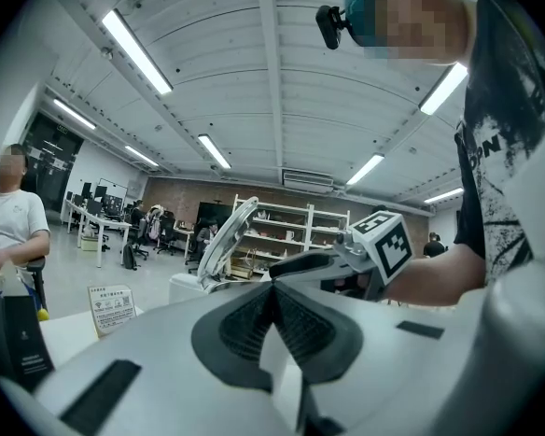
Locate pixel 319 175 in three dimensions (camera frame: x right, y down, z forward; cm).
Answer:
(122.8, -111.5, 345.5)

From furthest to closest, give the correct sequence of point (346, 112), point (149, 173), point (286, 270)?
point (149, 173)
point (346, 112)
point (286, 270)

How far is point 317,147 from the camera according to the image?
2535mm

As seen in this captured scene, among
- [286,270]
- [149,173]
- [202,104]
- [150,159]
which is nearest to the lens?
[286,270]

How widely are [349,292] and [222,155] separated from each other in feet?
10.499

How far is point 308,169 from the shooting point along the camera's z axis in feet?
11.435

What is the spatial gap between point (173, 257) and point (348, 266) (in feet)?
14.308

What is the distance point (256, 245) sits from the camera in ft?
12.337

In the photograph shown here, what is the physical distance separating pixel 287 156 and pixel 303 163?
46.6cm

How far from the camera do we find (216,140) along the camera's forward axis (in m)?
2.766

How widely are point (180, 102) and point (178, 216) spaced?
10.915 feet

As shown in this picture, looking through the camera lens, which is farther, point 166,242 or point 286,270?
point 166,242

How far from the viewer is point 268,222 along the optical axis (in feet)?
11.966

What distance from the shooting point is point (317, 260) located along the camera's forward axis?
21.6 cm

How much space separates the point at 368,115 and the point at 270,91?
143.4 centimetres

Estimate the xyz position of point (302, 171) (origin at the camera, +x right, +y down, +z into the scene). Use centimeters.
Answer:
(77.7, -119.4, 343.6)

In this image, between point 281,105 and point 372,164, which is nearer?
point 281,105

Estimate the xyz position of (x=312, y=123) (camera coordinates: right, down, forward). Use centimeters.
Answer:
(64.7, -152.7, 196.6)

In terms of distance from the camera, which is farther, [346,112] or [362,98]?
[346,112]

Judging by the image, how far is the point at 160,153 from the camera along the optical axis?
11.277ft

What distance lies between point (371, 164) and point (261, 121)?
2.069 m

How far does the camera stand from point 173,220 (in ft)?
11.571

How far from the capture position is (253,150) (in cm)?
303.9
